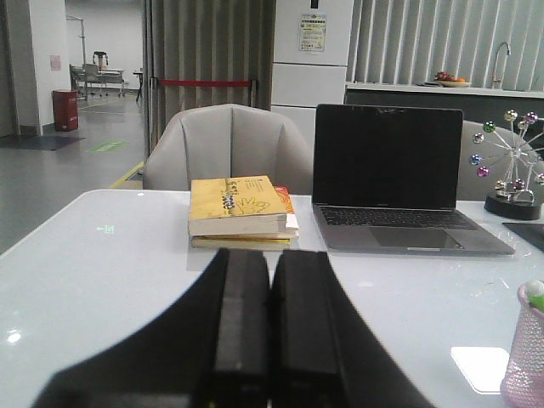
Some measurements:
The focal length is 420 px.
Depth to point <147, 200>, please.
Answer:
866 mm
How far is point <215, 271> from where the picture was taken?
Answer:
102 mm
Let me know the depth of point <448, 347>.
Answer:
444 mm
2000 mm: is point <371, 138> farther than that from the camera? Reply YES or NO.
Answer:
NO
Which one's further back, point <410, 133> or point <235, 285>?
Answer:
point <410, 133>
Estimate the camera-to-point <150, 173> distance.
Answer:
1082 mm
